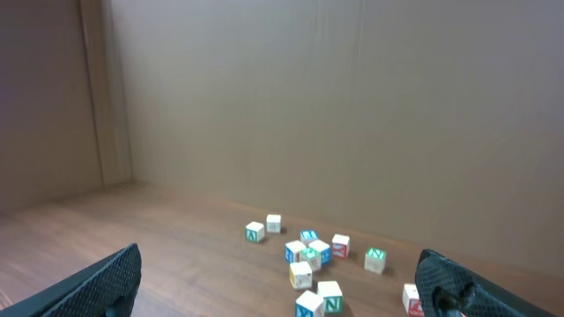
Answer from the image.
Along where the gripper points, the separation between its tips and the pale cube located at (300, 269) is 275 millimetres.
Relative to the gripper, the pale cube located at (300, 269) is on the right.
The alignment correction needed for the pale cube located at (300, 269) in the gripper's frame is 33 millimetres right and 288 millimetres down.
